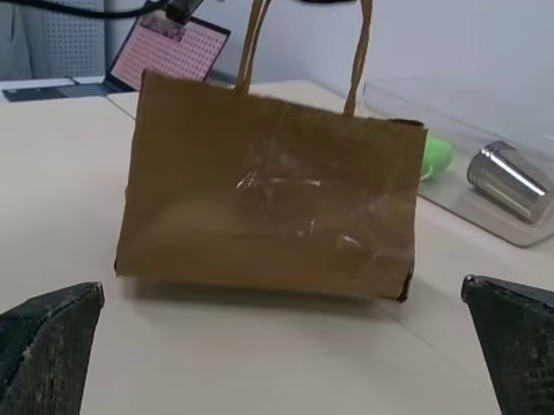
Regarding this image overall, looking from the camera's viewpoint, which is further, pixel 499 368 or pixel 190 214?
pixel 190 214

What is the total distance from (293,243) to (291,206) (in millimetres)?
25

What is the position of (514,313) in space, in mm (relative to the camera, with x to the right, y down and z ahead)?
(38, 17, 88)

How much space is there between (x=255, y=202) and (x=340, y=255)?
7.0 cm

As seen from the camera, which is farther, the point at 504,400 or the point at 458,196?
the point at 458,196

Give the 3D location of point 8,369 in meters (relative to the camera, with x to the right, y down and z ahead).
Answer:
(-0.033, 0.020, 0.062)

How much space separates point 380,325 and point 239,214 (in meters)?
0.136

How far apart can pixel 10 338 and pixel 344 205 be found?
326mm

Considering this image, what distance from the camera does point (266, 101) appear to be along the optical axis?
0.366 meters

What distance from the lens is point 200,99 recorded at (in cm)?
35.4

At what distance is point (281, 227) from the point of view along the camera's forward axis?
0.372m

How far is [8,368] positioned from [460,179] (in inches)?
25.96

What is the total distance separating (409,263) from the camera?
1.255ft

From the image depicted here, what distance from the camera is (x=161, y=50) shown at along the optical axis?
1170 millimetres

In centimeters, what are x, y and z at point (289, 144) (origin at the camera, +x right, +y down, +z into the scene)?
(0.8, -4.3, 37.3)

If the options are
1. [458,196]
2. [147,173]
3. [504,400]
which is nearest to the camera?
[504,400]

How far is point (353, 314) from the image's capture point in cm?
40.3

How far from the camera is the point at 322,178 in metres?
0.380

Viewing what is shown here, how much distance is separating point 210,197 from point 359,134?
0.371ft

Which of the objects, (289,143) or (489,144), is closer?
(289,143)

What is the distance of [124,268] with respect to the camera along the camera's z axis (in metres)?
0.350

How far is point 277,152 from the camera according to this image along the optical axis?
372 millimetres

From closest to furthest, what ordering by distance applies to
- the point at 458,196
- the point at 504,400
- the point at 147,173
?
1. the point at 504,400
2. the point at 147,173
3. the point at 458,196
